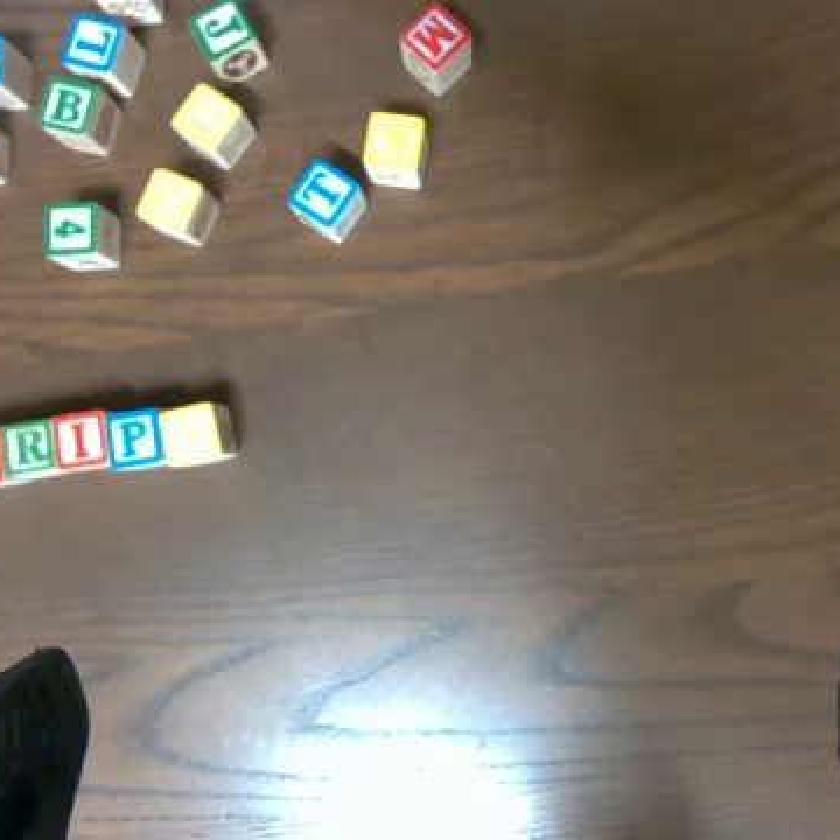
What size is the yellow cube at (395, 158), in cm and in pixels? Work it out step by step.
True size ≈ 3.7 cm
Edge pixels: (395, 115), (395, 185)
Apparent size = 185 - 115 = 70 px
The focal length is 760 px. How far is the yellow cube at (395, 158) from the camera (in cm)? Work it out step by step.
Distance = focal length · true size / apparent size = 760 · 3.7 / 70 = 40.2 cm
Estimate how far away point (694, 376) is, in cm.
42.8
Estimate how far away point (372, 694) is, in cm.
42.5
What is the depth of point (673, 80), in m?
0.440
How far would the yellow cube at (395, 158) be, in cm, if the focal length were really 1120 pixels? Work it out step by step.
Distance = focal length · true size / apparent size = 1120 · 3.7 / 70 = 59.2 cm
